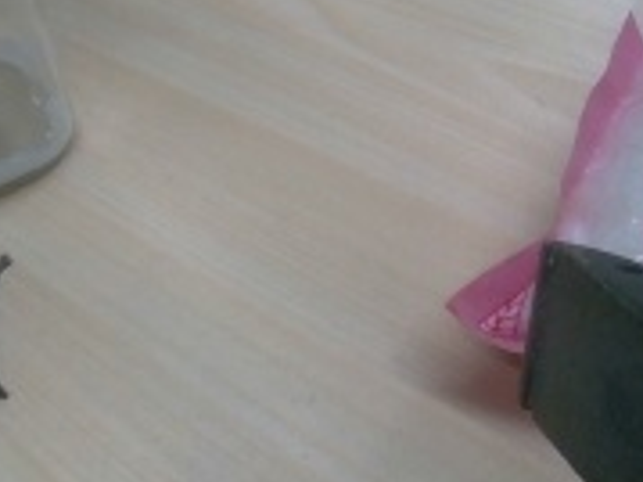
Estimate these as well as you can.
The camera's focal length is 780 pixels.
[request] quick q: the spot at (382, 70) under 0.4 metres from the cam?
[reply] yes
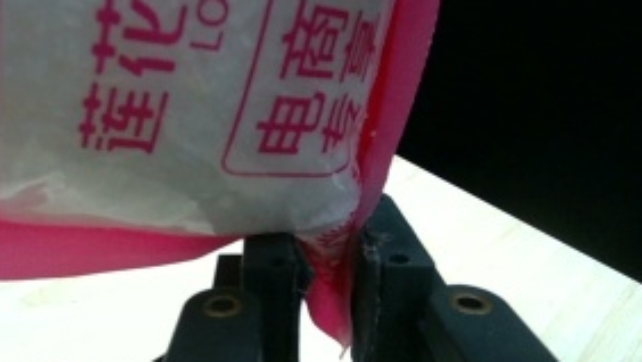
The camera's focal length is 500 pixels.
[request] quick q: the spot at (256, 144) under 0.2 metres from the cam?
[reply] yes
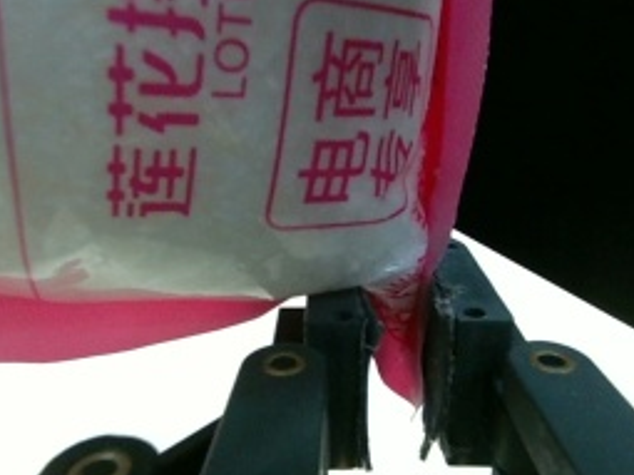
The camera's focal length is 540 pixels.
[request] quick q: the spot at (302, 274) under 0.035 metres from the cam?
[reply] no
